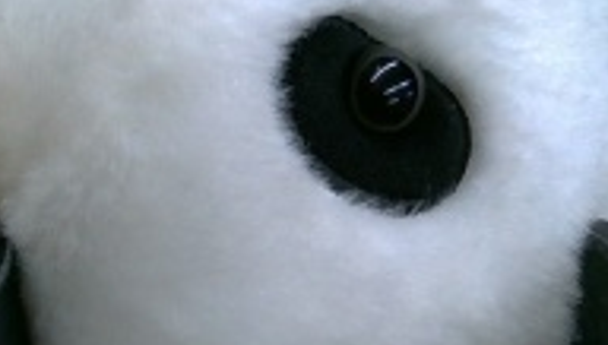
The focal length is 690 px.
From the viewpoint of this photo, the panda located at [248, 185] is 75 mm away.
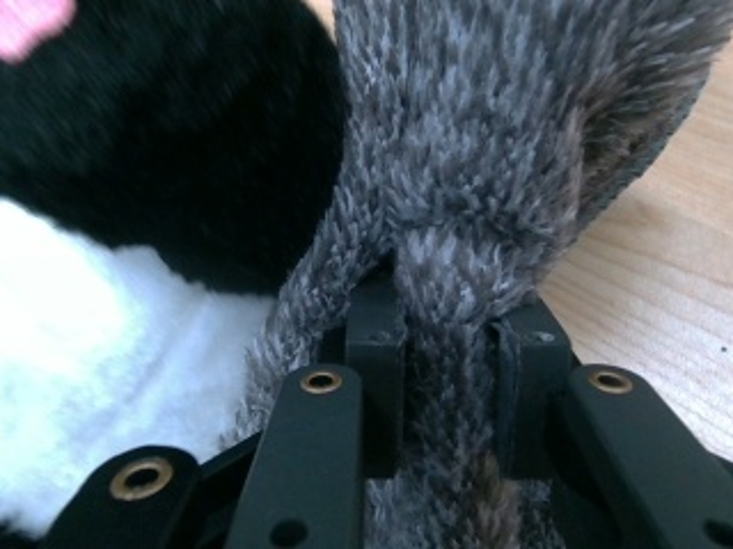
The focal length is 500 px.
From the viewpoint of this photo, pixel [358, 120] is 86 mm away.
